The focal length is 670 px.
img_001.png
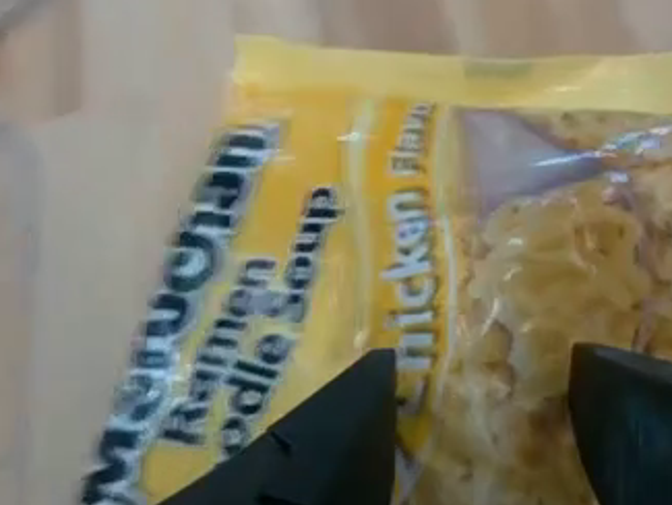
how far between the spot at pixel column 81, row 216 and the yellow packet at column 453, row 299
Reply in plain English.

Roughly 0.114 m.

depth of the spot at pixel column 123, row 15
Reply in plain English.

Roughly 0.215 m from the viewpoint.

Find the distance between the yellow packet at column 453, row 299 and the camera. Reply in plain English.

I'd say 0.124 m.

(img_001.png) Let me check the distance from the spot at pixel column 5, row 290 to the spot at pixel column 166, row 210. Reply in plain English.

Close to 0.049 m.

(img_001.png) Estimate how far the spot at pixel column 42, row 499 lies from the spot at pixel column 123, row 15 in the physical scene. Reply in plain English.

~0.140 m

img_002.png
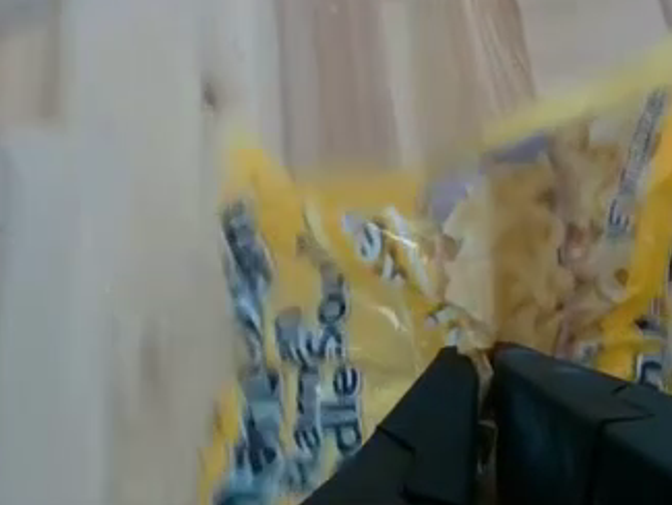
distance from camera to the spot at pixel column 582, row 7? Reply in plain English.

Somewhere near 0.205 m.

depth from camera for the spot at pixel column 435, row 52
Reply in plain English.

Roughly 0.210 m.

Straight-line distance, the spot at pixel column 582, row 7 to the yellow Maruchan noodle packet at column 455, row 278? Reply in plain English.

The distance is about 0.131 m.

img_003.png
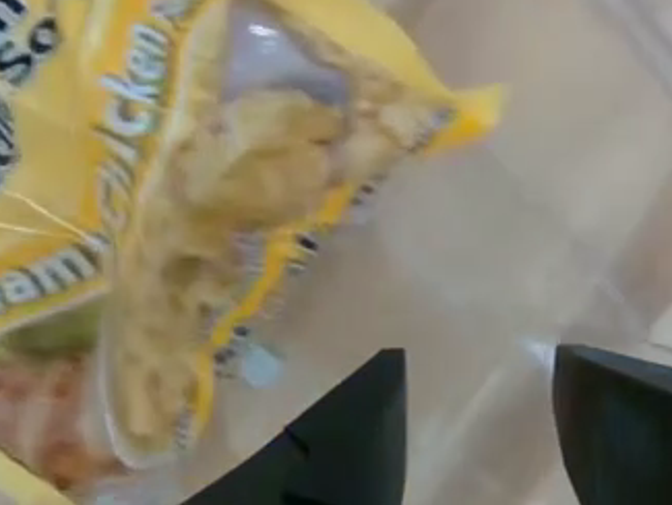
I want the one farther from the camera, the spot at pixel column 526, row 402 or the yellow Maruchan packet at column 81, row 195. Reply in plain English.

Farther: the spot at pixel column 526, row 402

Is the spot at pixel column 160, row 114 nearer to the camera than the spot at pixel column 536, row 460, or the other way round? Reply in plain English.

The nearer one is the spot at pixel column 160, row 114.

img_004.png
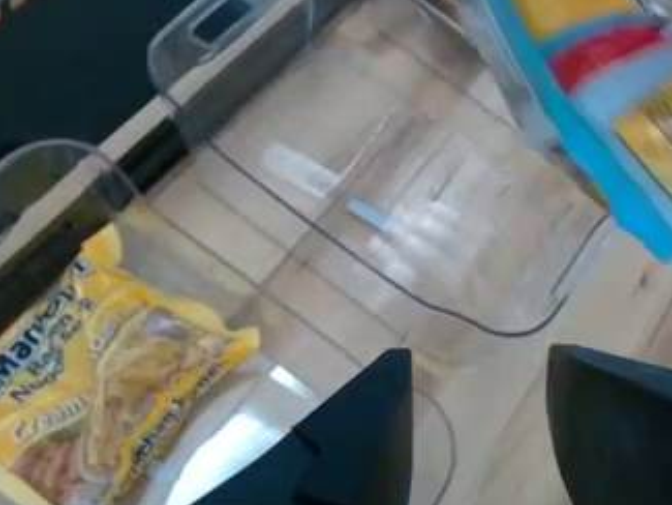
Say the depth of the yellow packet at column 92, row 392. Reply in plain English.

Close to 0.345 m.

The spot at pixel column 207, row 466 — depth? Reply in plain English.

Estimated at 0.387 m.

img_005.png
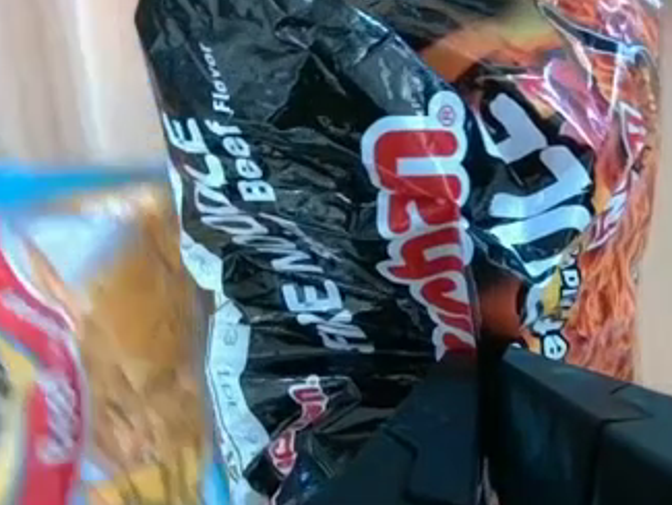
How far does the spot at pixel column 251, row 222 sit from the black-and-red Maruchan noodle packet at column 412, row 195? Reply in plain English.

It's about 0.026 m.

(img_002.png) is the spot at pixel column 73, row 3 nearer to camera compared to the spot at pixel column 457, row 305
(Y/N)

N.

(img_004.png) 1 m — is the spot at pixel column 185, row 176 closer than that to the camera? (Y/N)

Y.

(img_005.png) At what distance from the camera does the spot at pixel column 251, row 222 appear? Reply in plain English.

Around 0.106 m.

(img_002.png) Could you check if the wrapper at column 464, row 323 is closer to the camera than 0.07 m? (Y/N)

N.

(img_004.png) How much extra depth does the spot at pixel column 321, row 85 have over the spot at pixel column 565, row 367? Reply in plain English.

Something like 0.403 m.

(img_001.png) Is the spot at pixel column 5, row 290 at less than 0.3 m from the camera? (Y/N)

Y.

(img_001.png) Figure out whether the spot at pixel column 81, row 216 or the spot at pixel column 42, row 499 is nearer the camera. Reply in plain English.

The spot at pixel column 42, row 499 sits closer.

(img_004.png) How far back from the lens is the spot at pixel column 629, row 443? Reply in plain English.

It's roughly 0.073 m from the lens.

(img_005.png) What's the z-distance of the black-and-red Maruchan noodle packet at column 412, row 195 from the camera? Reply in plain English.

0.095 m.

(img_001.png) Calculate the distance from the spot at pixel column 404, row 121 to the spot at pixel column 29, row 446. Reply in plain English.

Roughly 0.118 m in a straight line.

